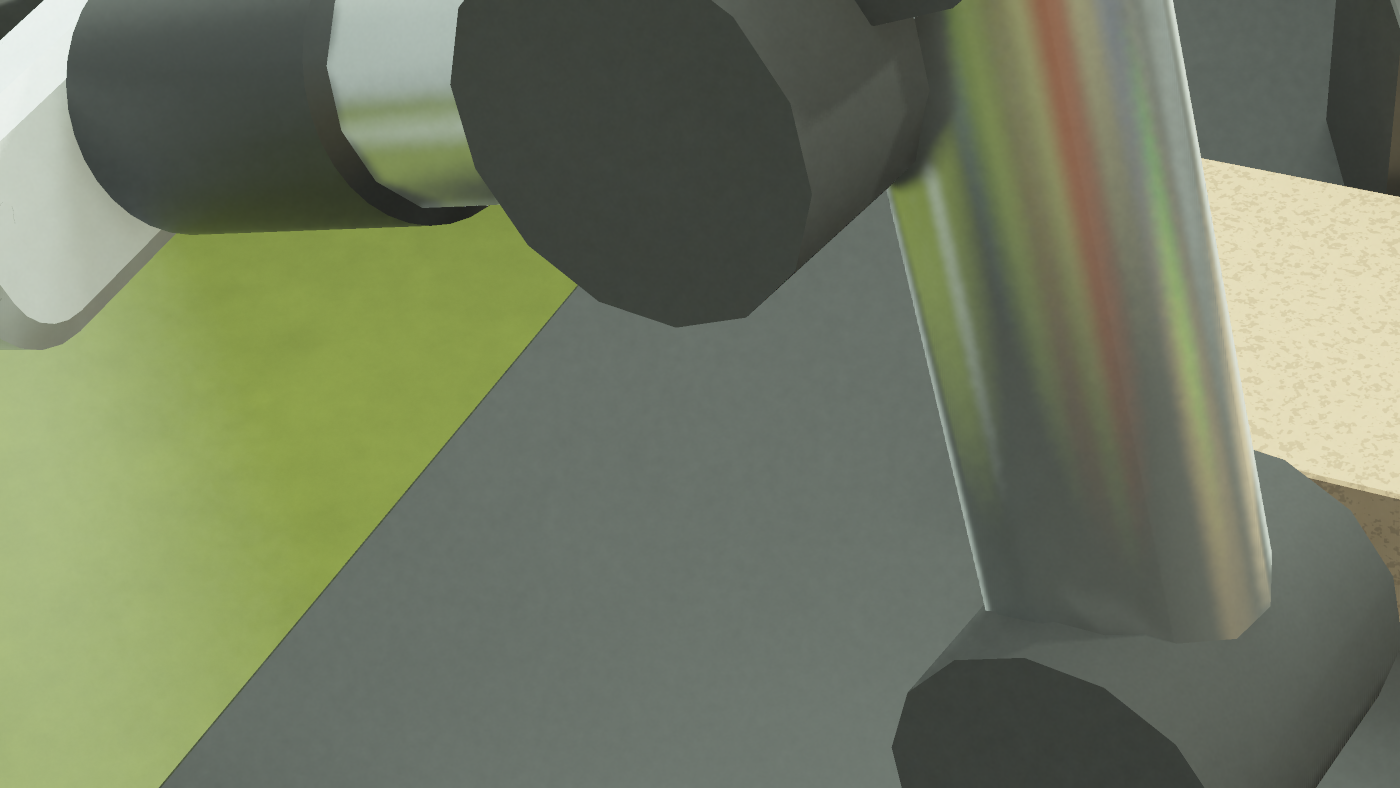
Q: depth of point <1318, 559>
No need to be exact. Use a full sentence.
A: Seen from the camera, point <1318, 559> lies at a depth of 0.47 metres.
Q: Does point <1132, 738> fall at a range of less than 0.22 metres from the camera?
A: no
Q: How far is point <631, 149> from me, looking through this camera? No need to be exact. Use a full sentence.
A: The range from the camera to point <631, 149> is 0.40 metres.
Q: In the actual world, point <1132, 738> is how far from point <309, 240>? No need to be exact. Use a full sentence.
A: Point <309, 240> lies at a distance from point <1132, 738> of about 1.71 metres.
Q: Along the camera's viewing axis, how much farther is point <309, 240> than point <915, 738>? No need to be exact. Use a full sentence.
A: From the camera, point <309, 240> is more distant than point <915, 738> by 1.64 metres.
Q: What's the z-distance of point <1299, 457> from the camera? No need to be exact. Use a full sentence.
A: From the lens, point <1299, 457> is about 0.66 metres away.
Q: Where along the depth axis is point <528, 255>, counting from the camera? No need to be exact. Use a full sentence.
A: Point <528, 255> is at a depth of 2.08 metres.
